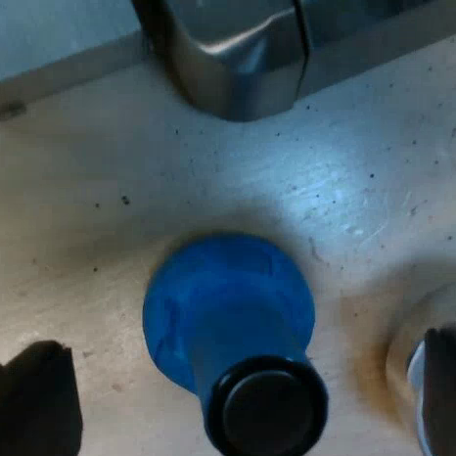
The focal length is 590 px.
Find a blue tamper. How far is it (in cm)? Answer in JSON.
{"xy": [228, 315], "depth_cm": 13.7}
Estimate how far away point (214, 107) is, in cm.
14.6
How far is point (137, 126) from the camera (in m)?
0.168
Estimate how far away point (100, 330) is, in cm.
17.7
